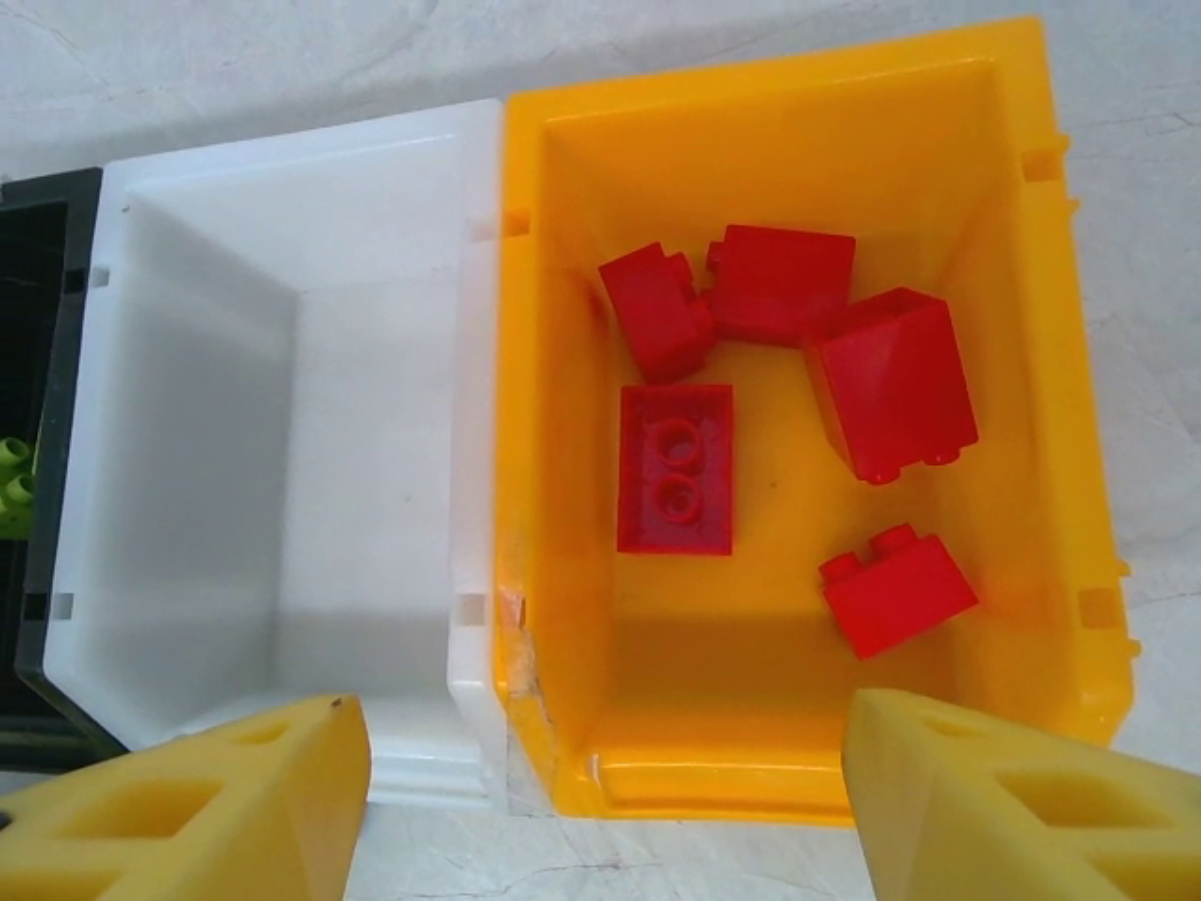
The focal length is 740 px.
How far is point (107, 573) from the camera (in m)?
0.190
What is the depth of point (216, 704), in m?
0.223
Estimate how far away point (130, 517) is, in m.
0.198
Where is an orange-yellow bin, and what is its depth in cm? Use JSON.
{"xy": [672, 686], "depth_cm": 22.2}
